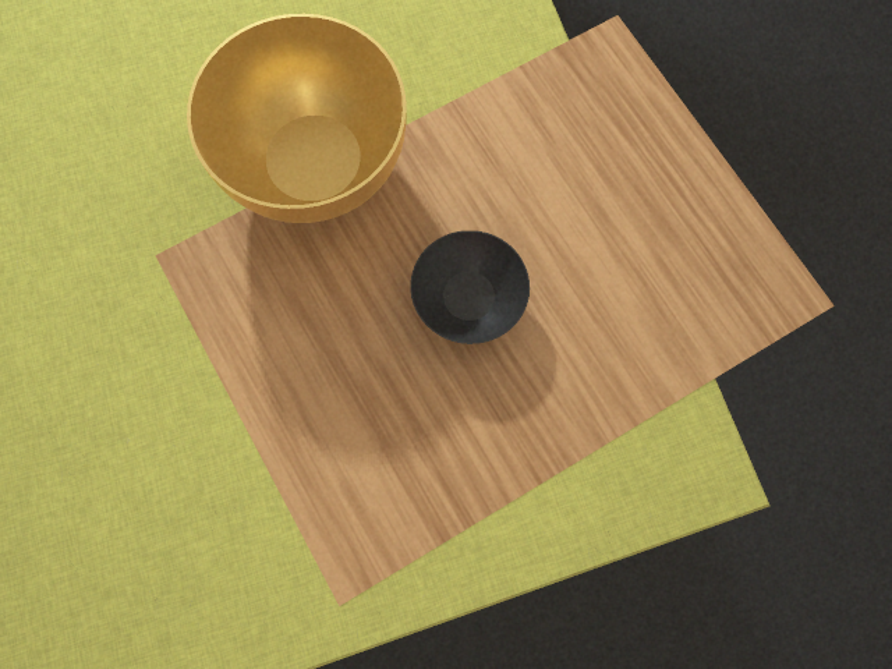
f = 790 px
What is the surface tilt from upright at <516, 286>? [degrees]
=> 44°
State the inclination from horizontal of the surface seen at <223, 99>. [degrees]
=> 69°
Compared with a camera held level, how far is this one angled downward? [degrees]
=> 75°
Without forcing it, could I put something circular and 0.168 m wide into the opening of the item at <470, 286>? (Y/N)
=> N
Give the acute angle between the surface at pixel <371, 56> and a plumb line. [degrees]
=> 6°
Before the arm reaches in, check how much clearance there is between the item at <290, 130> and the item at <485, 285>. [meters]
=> 0.055 m
